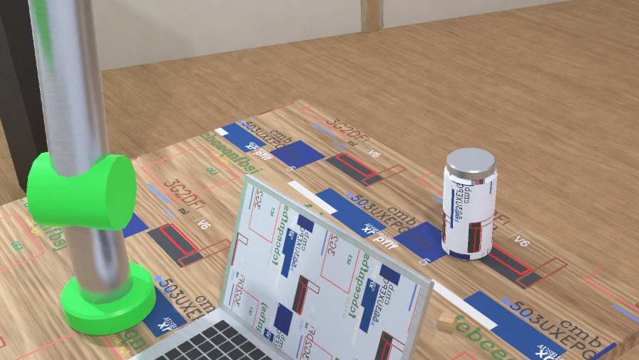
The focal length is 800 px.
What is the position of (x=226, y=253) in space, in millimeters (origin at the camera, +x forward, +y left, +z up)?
(1223, 141, -112)

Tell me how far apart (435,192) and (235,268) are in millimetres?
420

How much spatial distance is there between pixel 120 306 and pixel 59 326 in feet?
0.322

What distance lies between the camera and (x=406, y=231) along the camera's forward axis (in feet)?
4.097

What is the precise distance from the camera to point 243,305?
1.060m

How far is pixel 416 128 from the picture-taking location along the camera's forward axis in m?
2.922

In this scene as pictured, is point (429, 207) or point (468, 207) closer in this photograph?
point (468, 207)

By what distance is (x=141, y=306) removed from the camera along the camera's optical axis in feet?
3.570

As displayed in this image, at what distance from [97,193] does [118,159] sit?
0.178ft

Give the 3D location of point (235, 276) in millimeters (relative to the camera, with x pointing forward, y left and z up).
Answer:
(1069, 111, -128)

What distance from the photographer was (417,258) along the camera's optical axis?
118.9cm

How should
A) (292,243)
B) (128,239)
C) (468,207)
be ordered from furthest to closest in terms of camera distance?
(128,239) → (468,207) → (292,243)

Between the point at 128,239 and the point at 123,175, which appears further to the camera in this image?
the point at 128,239

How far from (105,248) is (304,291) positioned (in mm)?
273

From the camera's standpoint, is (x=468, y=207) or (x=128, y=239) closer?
(x=468, y=207)

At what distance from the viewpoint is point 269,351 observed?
1020 mm

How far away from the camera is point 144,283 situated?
1.116 metres

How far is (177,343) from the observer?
104.2cm

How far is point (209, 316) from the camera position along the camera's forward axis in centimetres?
108.4

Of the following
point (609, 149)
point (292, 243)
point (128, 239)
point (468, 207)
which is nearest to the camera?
point (292, 243)

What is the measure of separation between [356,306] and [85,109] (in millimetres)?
399

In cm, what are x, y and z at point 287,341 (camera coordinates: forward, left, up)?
(100.1, 4.0, -20.1)

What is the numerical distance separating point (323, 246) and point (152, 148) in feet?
6.702
